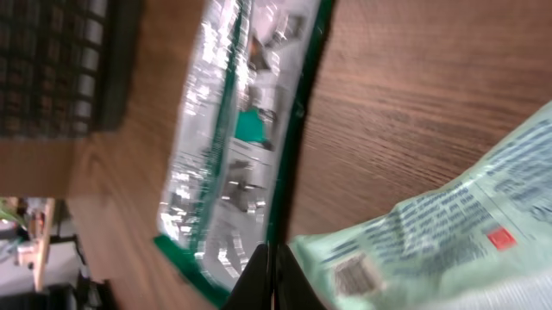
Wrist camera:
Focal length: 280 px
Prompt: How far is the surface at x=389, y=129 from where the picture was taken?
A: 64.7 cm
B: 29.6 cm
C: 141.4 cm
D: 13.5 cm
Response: D

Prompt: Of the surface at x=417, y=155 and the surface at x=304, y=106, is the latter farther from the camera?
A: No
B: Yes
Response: B

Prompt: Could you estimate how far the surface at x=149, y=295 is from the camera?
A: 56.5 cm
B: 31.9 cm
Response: B

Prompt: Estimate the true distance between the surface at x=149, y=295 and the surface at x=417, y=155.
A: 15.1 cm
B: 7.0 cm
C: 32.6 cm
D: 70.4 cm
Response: C

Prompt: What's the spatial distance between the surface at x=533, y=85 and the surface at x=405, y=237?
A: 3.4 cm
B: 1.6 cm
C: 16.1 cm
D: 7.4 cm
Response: D

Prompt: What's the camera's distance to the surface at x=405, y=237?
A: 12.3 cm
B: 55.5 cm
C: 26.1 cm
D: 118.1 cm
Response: A

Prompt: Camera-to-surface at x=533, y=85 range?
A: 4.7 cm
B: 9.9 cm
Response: B

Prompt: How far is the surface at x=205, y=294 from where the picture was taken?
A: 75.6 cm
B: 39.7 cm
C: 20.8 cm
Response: C

